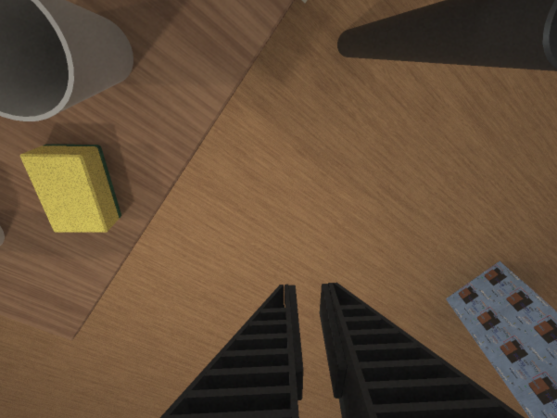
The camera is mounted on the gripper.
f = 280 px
Estimate depth: the sponge at pixel x=73, y=186. Report lengths in m. Tell me briefly.
The depth is 0.289 m.
I want to know how far the cup at pixel x=41, y=56 is from the camera. Report lengths in m. Tell me briefly.
That's 0.231 m.
How far does the spot at pixel x=542, y=59 lie from the point of view of this shot (m)? Tell me briefly.
0.262 m or so.
From where this photo was taken, how far away is the spot at pixel x=226, y=5 (m)? Tell me briefly.
0.248 m or so.
Can you tell if the spot at pixel x=46, y=311 is closer to the camera than the spot at pixel x=15, y=39?
no
